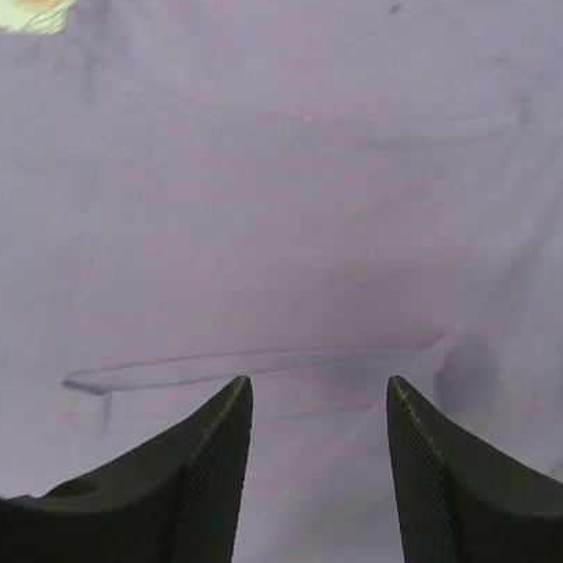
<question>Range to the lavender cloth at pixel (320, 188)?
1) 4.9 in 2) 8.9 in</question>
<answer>2) 8.9 in</answer>
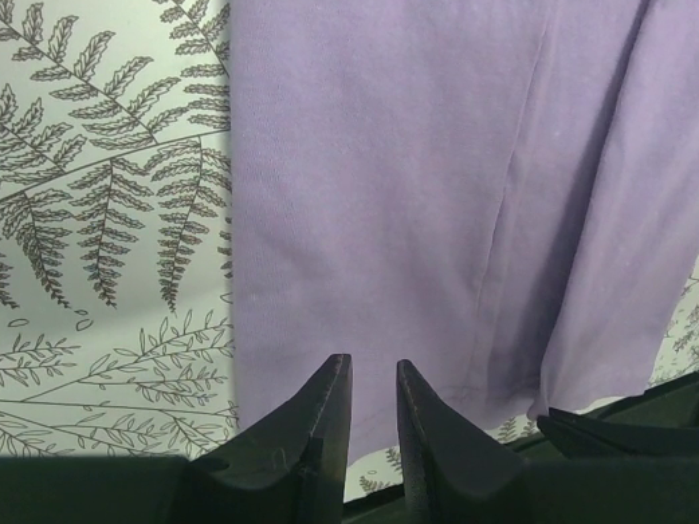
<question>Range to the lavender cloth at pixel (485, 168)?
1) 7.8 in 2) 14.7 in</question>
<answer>1) 7.8 in</answer>
